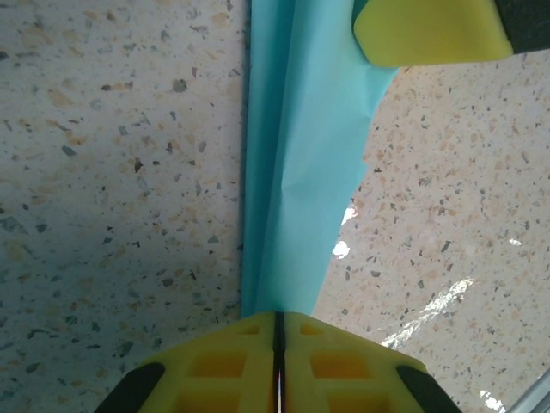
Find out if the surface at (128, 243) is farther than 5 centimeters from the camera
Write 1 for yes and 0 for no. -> 1
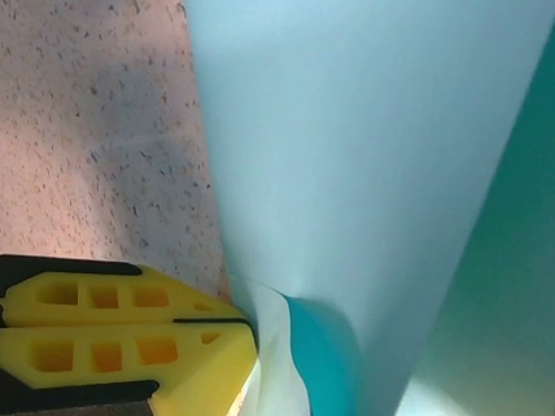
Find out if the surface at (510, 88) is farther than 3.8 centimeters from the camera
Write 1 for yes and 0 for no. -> 1
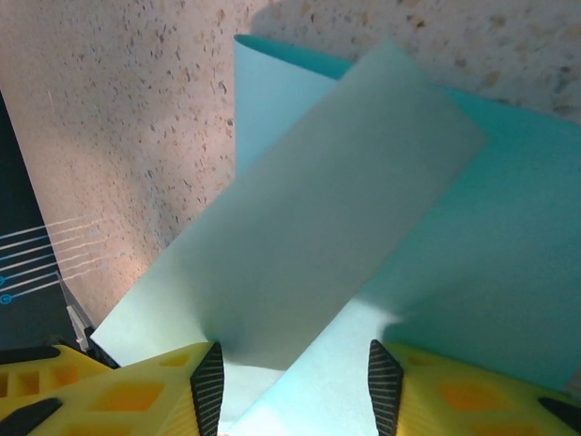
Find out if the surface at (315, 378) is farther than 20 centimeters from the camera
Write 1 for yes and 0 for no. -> 0
